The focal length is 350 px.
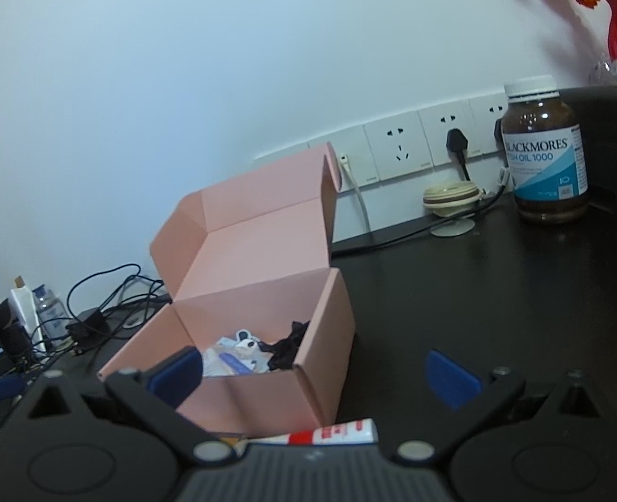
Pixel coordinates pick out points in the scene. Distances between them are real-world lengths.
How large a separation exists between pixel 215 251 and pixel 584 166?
417mm

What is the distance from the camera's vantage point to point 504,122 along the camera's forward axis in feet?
1.08

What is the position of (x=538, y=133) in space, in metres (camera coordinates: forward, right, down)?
(0.284, 0.236, -0.124)

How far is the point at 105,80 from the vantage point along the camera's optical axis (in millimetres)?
483

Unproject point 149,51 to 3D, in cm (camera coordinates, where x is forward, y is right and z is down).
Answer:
(46.4, -26.6, -33.7)

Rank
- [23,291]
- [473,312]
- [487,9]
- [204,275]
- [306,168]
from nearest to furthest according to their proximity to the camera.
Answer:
[473,312], [204,275], [306,168], [487,9], [23,291]

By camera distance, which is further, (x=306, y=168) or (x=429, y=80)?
(x=429, y=80)

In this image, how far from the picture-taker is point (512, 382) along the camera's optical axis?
7.4 centimetres

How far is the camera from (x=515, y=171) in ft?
1.08

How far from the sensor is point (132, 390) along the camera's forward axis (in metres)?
0.07

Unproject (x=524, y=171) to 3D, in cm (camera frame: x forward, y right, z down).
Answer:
(31.6, 23.4, -8.9)

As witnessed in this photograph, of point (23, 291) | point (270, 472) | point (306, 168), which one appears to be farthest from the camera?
point (23, 291)

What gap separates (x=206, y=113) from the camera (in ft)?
1.61

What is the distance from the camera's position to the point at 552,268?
0.806 ft

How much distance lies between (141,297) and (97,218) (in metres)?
0.17

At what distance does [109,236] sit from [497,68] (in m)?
0.73

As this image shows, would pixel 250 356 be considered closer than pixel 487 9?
Yes

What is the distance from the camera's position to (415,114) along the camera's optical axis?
17.99 inches

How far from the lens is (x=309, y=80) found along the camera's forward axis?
463 millimetres

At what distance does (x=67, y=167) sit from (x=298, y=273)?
564 millimetres

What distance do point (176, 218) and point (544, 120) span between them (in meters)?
0.41

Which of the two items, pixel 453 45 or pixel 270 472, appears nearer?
pixel 270 472

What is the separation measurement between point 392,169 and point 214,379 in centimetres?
40.3
